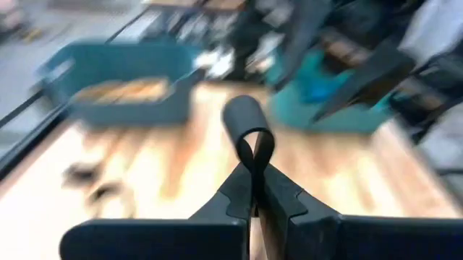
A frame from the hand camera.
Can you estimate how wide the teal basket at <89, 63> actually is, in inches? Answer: 9.9 inches or so.
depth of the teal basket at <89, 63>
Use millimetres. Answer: Roughly 523 millimetres.
